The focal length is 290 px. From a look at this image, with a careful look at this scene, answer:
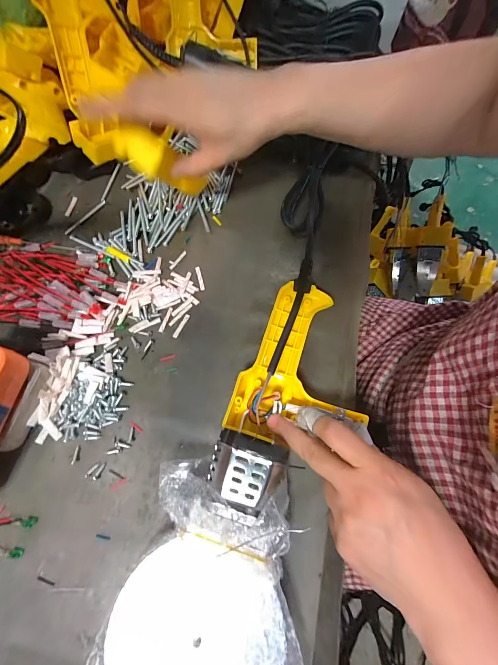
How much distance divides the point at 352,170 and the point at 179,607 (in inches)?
19.01

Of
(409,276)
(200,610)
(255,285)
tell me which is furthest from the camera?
(409,276)

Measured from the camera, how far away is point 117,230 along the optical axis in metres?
0.338

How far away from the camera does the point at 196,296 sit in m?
0.313

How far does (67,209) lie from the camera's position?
0.350 metres

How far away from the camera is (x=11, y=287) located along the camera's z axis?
300 millimetres

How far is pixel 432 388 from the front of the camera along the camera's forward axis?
0.809ft

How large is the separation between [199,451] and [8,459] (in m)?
0.161

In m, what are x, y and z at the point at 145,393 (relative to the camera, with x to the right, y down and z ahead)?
(-0.098, 0.058, 0.277)

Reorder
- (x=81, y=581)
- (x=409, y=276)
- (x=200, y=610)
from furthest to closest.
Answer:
(x=409, y=276) → (x=81, y=581) → (x=200, y=610)

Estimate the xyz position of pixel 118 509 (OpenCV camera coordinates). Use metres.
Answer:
(-0.109, 0.148, 0.244)

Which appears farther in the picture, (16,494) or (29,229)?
(29,229)

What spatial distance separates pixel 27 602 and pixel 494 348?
379 mm

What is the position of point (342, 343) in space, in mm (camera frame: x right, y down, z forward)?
(100, 11, 311)

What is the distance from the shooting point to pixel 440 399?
0.791 feet

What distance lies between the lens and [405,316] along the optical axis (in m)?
0.416

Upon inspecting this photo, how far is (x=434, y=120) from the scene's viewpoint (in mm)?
260

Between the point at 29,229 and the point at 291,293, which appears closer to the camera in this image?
the point at 291,293

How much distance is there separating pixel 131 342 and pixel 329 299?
202 millimetres

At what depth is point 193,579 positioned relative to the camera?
20.6 centimetres

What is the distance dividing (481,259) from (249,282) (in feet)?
3.695

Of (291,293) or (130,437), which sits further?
(291,293)

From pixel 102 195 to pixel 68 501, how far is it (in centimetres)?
33.2
